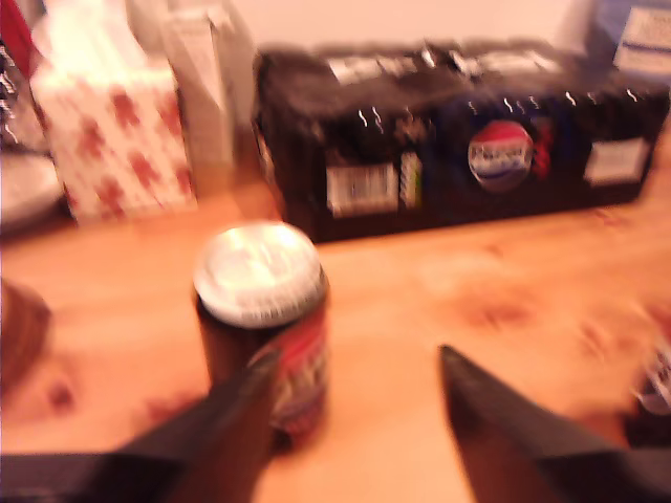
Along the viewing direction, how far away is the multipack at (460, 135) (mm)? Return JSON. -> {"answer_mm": 416}
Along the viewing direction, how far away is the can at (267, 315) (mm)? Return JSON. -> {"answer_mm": 207}
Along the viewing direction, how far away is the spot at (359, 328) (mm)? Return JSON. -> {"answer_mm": 348}
